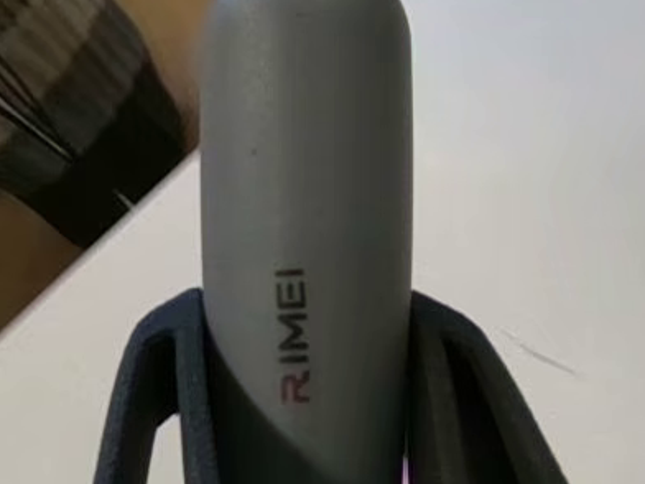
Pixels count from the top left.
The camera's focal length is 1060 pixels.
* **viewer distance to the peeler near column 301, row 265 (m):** 0.110
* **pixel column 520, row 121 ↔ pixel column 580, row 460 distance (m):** 0.133
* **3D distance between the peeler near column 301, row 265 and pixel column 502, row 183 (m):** 0.270
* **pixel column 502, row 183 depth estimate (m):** 0.372
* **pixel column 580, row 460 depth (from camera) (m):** 0.297
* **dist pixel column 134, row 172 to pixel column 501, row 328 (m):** 1.794
